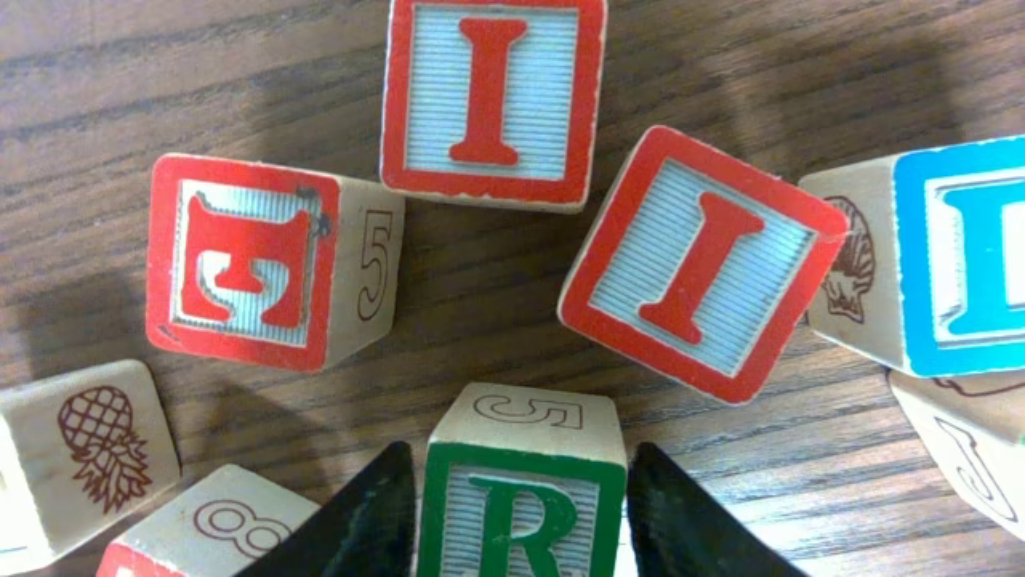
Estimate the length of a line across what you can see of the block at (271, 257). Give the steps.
True size ≈ 3.0 cm
Edges: (259, 362), (283, 167)
Size in the image = √((283 - 259)² + (362 - 167)²) = 196 px
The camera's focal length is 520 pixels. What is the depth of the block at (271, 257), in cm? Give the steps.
Depth = focal length × true size / size in the image = 520 × 3.0 / 196 = 8.0 cm
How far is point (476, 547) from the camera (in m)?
0.08
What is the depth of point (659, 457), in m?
0.09
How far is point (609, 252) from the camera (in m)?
0.07
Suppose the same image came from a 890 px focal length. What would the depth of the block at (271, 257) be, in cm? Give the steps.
Depth = focal length × true size / size in the image = 890 × 3.0 / 196 = 13.6 cm
